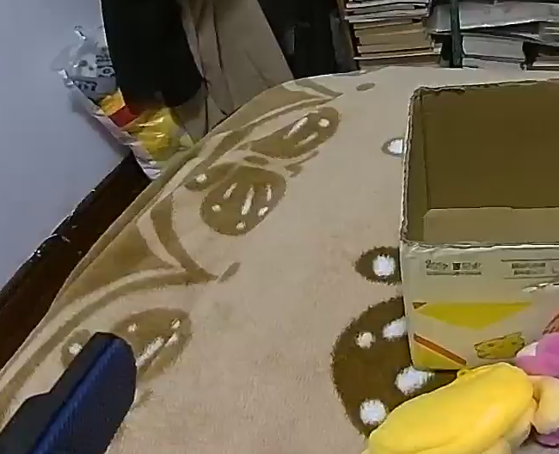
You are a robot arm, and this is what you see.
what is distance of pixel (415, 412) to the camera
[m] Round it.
The depth is 0.24 meters.
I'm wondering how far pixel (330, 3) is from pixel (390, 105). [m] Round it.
Roughly 0.74 meters in a straight line.
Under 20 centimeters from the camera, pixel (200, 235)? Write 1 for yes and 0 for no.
0
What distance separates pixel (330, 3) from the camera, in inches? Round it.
46 inches.
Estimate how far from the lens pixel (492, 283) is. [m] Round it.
About 0.23 meters from the camera.
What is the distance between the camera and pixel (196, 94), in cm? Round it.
The depth is 121 centimeters.
